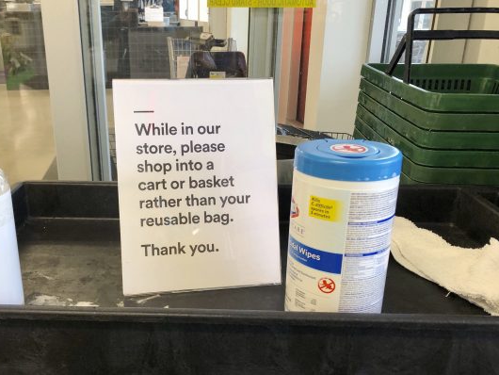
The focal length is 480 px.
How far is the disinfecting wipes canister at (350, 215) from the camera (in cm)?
56.0
